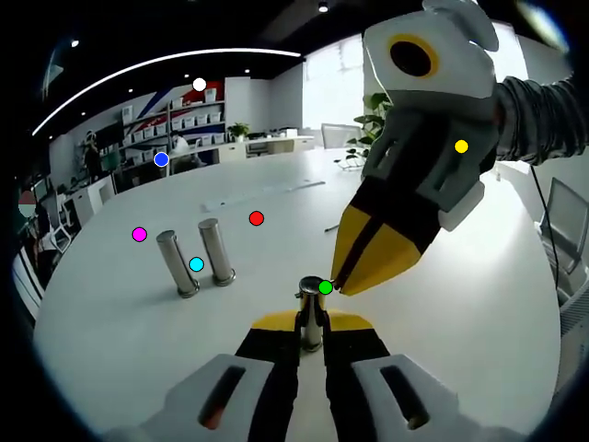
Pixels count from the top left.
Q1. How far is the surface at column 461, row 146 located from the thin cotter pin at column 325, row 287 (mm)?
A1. Looks like 107 mm.

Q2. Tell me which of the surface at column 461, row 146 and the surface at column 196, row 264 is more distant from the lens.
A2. I think the surface at column 196, row 264.

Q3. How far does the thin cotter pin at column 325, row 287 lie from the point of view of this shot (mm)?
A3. Roughly 98 mm.

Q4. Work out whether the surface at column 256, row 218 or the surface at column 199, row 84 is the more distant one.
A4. The surface at column 199, row 84 is deeper.

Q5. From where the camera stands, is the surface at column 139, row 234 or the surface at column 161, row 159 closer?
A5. The surface at column 139, row 234.

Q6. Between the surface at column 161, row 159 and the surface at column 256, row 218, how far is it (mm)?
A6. About 5037 mm apart.

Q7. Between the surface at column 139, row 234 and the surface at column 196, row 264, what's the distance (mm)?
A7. approx 190 mm

